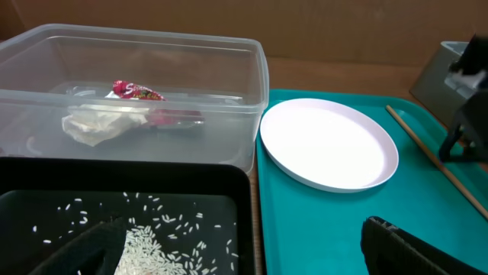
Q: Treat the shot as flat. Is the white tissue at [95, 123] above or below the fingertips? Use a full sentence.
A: In the shot, the white tissue at [95, 123] is above the fingertips.
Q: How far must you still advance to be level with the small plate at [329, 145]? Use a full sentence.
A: Measured along the approach axis, the fingertips are short of the small plate at [329, 145] by 24.1 cm.
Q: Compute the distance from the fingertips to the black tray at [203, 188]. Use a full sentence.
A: Distance from the claw tips to the black tray at [203, 188] is estimated at 18.1 cm.
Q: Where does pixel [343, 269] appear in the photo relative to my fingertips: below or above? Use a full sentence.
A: Pixel [343, 269] appears below the fingertips in the photo.
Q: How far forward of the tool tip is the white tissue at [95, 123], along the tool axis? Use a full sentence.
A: Counting only the direction the gripper points, the white tissue at [95, 123] is ahead of the jaw tips by 17.0 cm.
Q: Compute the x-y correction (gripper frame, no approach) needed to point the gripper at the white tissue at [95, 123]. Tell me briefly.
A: It's 15.8 cm left and 2.8 cm down.
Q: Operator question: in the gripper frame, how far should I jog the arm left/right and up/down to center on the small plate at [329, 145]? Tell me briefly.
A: The gripper should go 12.0 cm right and 9.1 cm down.
